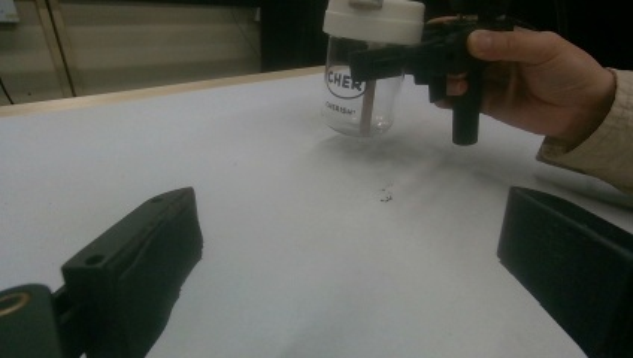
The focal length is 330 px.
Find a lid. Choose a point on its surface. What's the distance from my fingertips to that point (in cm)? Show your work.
Where the fingertips would meet: at (344, 200), depth: about 11.4 cm
Lid: at (387, 24), depth: about 24.1 cm
Ahead = object depth - fingertip depth = 24.1 - 11.4 = 12.7 cm
Right of the fingertips: about 4.3 cm
Down from the fingertips: about -12.3 cm
Distance = sqrt(ahead^2 + right^2 + down^2) = sqrt(12.7^2 + 4.3^2 + (-12.3)^2) = 18.2 cm
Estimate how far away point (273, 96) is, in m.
0.450
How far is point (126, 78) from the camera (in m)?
1.443
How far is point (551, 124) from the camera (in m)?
0.271
